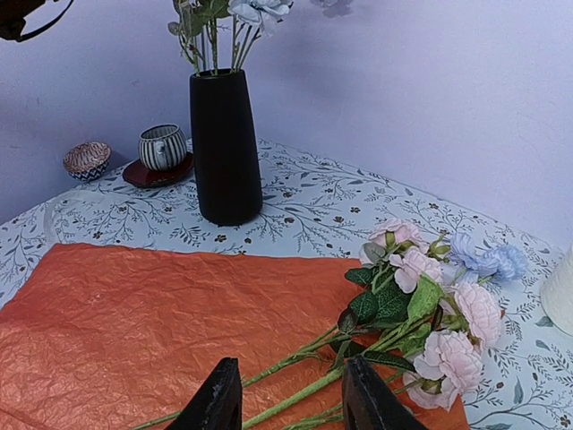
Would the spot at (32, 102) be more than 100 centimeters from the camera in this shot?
nope

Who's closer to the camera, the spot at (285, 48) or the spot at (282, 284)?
the spot at (282, 284)

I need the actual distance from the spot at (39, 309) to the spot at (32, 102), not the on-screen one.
45.7 centimeters

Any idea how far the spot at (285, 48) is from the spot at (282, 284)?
49.4 centimeters

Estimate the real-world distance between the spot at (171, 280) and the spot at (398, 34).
51.0 centimeters

